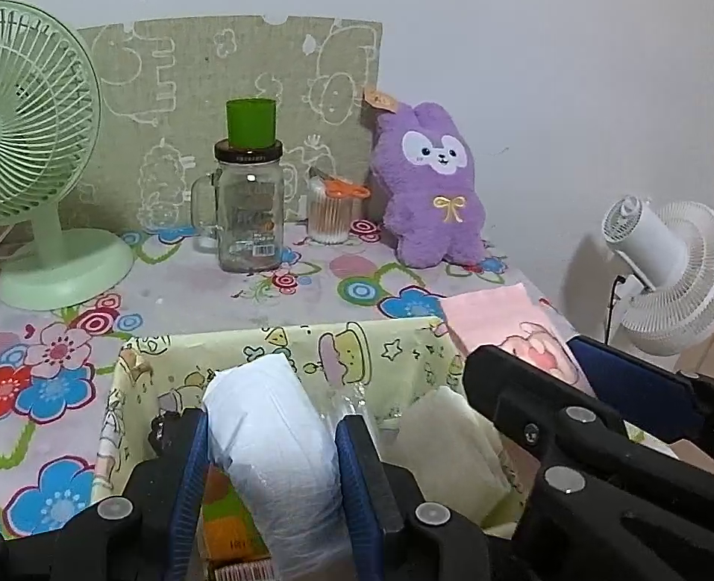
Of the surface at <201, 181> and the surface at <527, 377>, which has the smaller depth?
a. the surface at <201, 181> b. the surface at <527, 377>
b. the surface at <527, 377>
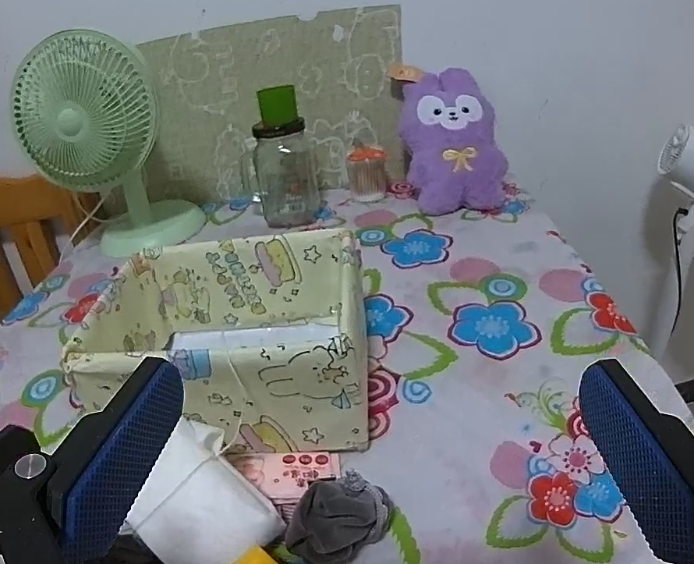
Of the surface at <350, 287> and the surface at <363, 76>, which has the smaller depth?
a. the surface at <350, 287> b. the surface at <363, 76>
a. the surface at <350, 287>
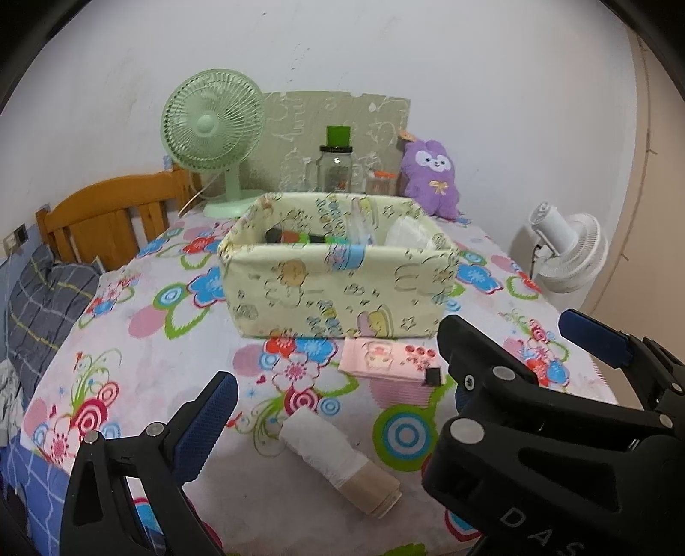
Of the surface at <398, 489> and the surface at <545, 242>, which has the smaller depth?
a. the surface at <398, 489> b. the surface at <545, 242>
a. the surface at <398, 489>
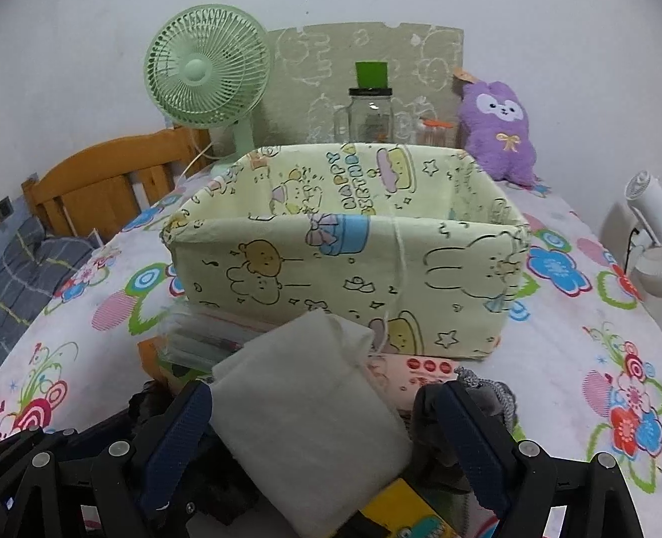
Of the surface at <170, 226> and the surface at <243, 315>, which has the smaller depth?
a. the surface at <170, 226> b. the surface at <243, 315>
a. the surface at <170, 226>
